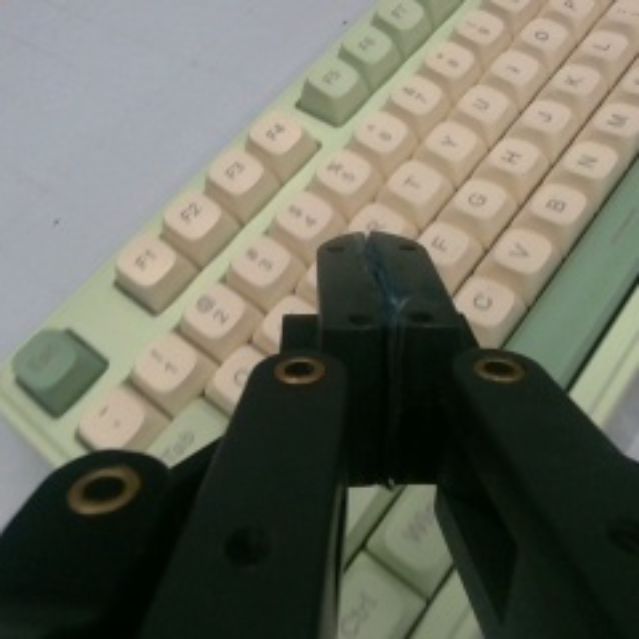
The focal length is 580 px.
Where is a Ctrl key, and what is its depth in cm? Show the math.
Pixel: (59, 366)
Edges: (29, 394), (82, 341)
Apparent span = √((82 - 29)² + (394 - 341)²) = 75 px
Physical span ≈ 1.9 cm
Distance from the camera = focal length · physical span / apparent span = 580 · 1.9 / 75 = 14.7 cm
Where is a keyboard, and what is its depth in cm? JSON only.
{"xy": [541, 134], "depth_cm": 17.3}
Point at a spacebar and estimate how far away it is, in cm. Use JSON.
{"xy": [568, 318], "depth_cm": 14.5}
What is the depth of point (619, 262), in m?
0.149
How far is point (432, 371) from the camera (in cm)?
8.5
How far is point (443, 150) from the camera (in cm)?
17.4
